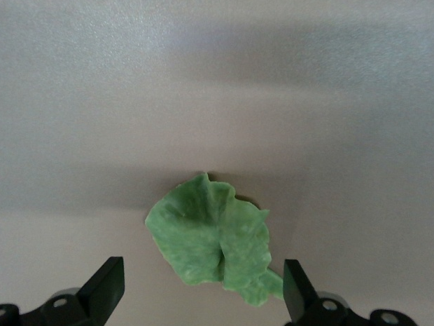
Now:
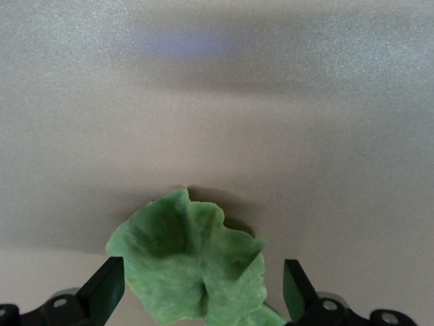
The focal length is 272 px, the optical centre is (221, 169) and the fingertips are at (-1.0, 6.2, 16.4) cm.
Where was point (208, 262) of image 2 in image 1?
[224, 229]
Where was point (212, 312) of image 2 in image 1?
[228, 273]
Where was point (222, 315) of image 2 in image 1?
[236, 275]
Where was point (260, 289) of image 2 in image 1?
[266, 253]
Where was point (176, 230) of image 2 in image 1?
[199, 205]
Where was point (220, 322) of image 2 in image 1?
[235, 282]
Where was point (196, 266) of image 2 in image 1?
[214, 234]
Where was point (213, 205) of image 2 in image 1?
[227, 185]
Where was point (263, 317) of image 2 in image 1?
[269, 281]
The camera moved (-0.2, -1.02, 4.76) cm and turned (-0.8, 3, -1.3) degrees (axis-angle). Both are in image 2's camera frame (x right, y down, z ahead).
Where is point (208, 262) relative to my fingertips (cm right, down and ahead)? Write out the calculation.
Same point in image 1: (224, 229)
Lens distortion: small
Corrected for the turn = (224, 229) rotated by (0.8, -3, 1.3) degrees = (208, 225)
Shift in y = 225 - 262 = -37 px
Pixels from centre = 225 - 169 = 56 px
Depth = (focal length × move down - pixels from centre × move ahead) / shift = (272 × (-1.02) - 56 × 4.76) / (-37) = (-277.44 - 266.56) / (-37) = -544 / (-37) = 14.7 cm
Right of the camera = (x - centre x) × depth / focal length = (208 - 221) × 14.7 / 272 = -0.7 cm
Down from the camera = (y - centre y) × depth / focal length = (262 - 169) × 14.7 / 272 = 5.0 cm
Offset = (right, down, depth) - fingertips = (-0.7, 5.0, 14.7) - (-1.0, 6.2, 16.4) = (0.3, -1.2, -1.7) cm
If I closed now, would that point be between the fingertips? maybe
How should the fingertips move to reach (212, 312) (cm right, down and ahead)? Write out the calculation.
Same point in image 1: (228, 273)
Lens distortion: small
Corrected for the turn = (228, 273) rotated by (0.8, -3, 1.3) degrees = (211, 269)
Shift in y = 269 - 312 = -43 px
Pixels from centre = 269 - 169 = 100 px
Depth = (focal length × move down - pixels from centre × move ahead) / shift = (272 × (-1.02) - 100 × 4.76) / (-43) = (-277.44 - 476) / (-43) = -753.44 / (-43) = 17.5 cm
Right of the camera = (x - centre x) × depth / focal length = (212 - 221) × 17.5 / 272 = -0.6 cm
Down from the camera = (y - centre y) × depth / focal length = (312 - 169) × 17.5 / 272 = 9.2 cm
Offset = (right, down, depth) - fingertips = (-0.6, 9.2, 17.5) - (-1.0, 6.2, 16.4) = (0.4, 3.0, 1.1) cm
If I closed now, would that point be between the fingertips? no
